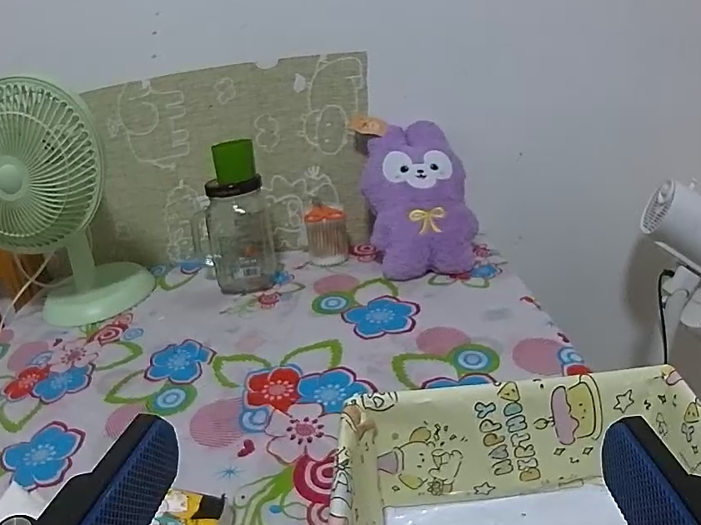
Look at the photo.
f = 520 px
If I put my fingers on the left side of the fuzzy purple plush rabbit, from the camera's view, are they between the fuzzy purple plush rabbit and the round mint-green desk fan?
=> yes
Which side of the round mint-green desk fan would I tap, left or right as seen in the image, to move it closer to the fuzzy purple plush rabbit?
=> left
